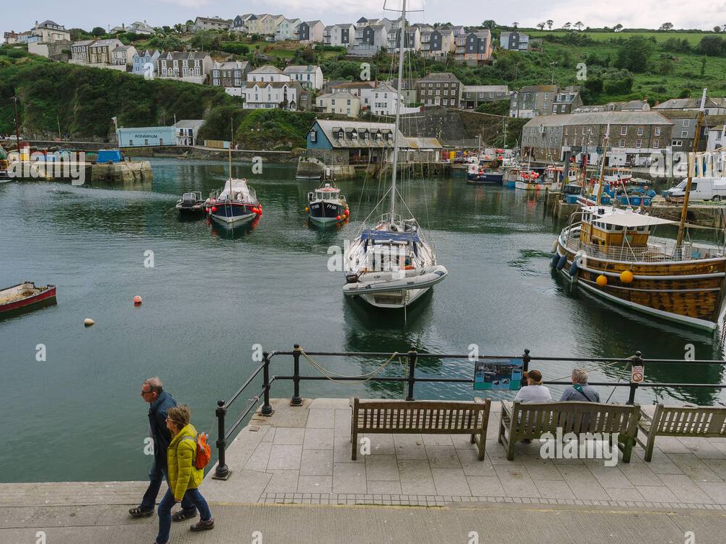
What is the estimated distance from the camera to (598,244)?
28035mm

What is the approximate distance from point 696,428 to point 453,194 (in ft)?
228

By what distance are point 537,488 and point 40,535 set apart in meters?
5.56

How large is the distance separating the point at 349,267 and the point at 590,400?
18169 mm

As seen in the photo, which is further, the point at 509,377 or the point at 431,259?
the point at 431,259

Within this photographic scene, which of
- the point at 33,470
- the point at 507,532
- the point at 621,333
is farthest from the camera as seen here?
the point at 621,333

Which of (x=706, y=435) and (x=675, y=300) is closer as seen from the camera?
(x=706, y=435)

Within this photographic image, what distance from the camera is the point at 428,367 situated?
18.0 meters

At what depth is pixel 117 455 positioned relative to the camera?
1225 centimetres

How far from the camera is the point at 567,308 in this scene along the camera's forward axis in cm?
2654

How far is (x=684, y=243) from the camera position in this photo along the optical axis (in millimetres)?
26966

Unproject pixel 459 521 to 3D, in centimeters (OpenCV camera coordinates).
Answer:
(107, 275, 611)

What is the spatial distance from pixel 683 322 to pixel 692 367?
14.3ft

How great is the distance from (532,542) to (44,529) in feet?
16.8

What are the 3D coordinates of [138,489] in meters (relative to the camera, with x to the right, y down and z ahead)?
(-2.72, 2.65, 6.77)

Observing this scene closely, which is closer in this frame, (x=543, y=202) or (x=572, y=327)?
(x=572, y=327)

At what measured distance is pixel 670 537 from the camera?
234 inches

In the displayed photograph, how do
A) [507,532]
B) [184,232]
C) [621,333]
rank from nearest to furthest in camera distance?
[507,532] < [621,333] < [184,232]

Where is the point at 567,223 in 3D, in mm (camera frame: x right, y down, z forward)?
(19838, -4741, 54889)

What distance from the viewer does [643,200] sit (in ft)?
198

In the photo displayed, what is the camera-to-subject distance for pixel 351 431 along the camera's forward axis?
7.64m

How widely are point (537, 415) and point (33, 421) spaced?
41.3 feet

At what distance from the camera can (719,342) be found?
872 inches
